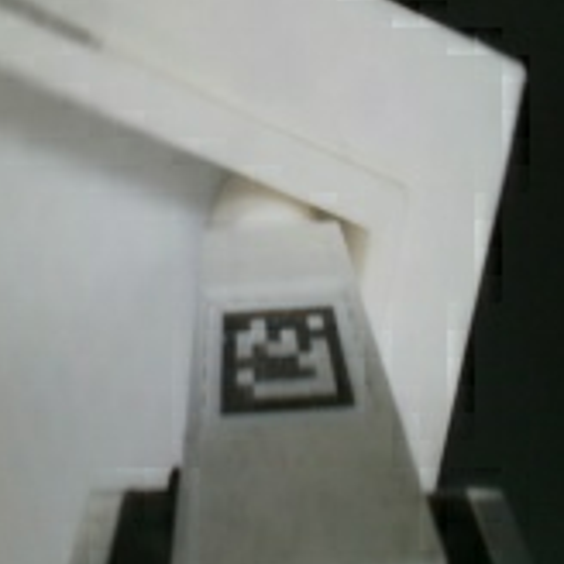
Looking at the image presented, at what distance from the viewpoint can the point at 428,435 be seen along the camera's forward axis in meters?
0.131

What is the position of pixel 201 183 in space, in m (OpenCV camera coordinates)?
(-0.022, -0.015, 0.146)

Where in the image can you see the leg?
[287, 362]

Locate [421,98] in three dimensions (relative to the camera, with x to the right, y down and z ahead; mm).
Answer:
(30, -22, 116)

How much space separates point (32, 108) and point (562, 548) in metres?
0.171

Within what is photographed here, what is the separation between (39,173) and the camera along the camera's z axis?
0.471 feet

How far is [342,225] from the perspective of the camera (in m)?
0.124

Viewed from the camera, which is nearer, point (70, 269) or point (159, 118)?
point (159, 118)

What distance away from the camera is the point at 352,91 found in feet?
0.379

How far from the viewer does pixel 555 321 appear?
0.159 m

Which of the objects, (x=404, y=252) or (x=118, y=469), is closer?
(x=404, y=252)

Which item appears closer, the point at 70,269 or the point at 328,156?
the point at 328,156

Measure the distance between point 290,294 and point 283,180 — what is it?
0.098ft

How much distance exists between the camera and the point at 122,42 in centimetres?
11.1

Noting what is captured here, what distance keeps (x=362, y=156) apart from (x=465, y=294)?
30 mm

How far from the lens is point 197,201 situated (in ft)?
0.482

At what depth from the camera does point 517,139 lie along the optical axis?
5.83 inches

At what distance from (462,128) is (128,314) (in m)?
0.092
